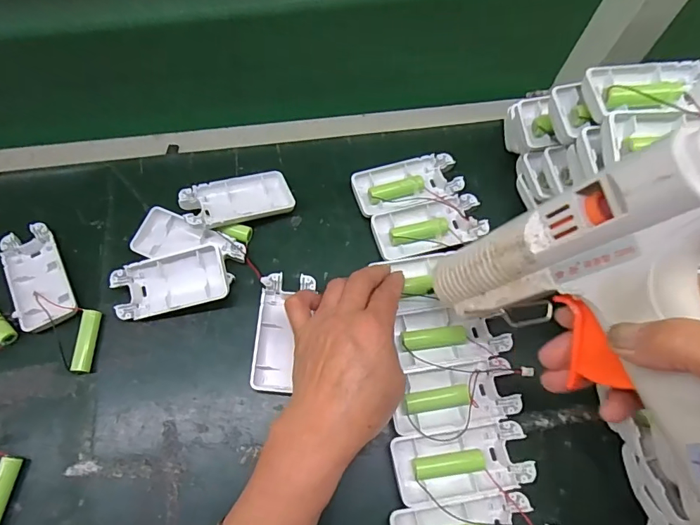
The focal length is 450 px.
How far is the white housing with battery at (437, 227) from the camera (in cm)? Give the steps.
Edge pixels: (377, 247), (486, 219)
Actual size ≈ 9.7 cm
Size in pixels = √((486 - 377)² + (247 - 219)²) = 113 px
Distance from the camera = focal length × actual size / size in pixels = 450 × 9.7 / 113 = 38.6 cm
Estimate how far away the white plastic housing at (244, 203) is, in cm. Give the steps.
Edge pixels: (182, 209), (289, 187)
Actual size ≈ 9.5 cm
Size in pixels = √((289 - 182)² + (209 - 187)²) = 109 px
Distance from the camera = focal length × actual size / size in pixels = 450 × 9.5 / 109 = 39.2 cm
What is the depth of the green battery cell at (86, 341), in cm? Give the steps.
Edge pixels: (93, 310), (79, 373)
Actual size ≈ 5.2 cm
Size in pixels = √((93 - 79)² + (373 - 310)²) = 65 px
Distance from the camera = focal length × actual size / size in pixels = 450 × 5.2 / 65 = 36.0 cm
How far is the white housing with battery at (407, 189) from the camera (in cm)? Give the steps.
Edge pixels: (357, 203), (462, 176)
Actual size ≈ 9.6 cm
Size in pixels = √((462 - 357)² + (203 - 176)²) = 108 px
Distance from the camera = focal length × actual size / size in pixels = 450 × 9.6 / 108 = 40.0 cm
